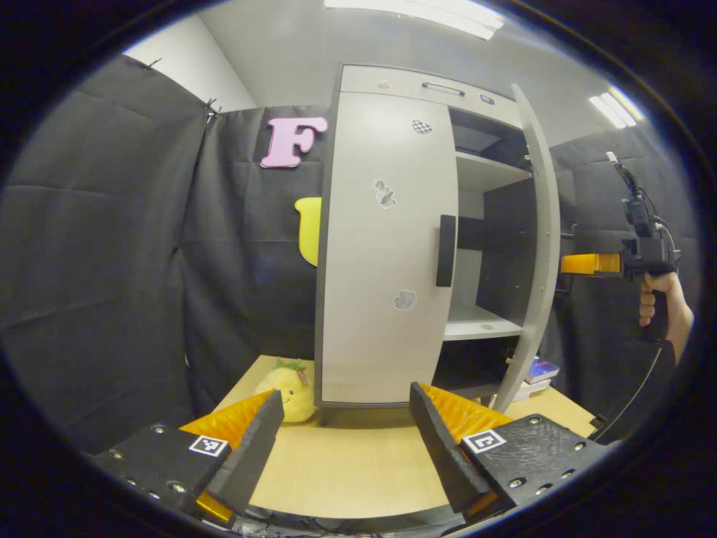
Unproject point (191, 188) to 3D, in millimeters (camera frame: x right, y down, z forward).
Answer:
(-751, -424, 834)

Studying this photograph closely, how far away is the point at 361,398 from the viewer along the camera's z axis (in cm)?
50.0

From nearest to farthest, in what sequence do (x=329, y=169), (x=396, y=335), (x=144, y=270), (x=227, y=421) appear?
(x=227, y=421) < (x=329, y=169) < (x=396, y=335) < (x=144, y=270)

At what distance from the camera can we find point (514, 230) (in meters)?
0.574

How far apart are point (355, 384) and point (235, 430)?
18.22 inches

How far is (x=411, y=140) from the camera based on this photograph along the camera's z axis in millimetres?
427

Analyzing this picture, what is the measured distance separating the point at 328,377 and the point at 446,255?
0.389 metres

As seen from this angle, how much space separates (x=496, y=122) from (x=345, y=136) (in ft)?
1.399

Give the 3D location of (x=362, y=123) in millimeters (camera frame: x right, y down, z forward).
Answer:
(15, -346, 416)

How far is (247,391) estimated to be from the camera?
0.638 m

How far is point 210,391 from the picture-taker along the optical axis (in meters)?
0.947

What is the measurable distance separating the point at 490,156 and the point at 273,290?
1.031 m

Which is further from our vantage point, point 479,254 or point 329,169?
point 479,254

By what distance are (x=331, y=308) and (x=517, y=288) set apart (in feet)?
1.680

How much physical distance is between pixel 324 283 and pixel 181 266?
2.665 feet

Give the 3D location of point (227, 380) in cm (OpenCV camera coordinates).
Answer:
(-66.4, 65.6, 96.6)

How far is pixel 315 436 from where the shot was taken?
49.4cm

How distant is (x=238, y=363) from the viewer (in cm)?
97.2

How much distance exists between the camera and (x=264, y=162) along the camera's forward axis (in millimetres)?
927

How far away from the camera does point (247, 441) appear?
0.244ft

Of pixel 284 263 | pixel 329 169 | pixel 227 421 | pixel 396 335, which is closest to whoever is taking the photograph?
pixel 227 421

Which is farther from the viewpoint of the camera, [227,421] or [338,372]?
[338,372]

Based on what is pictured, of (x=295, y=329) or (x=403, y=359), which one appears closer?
(x=403, y=359)
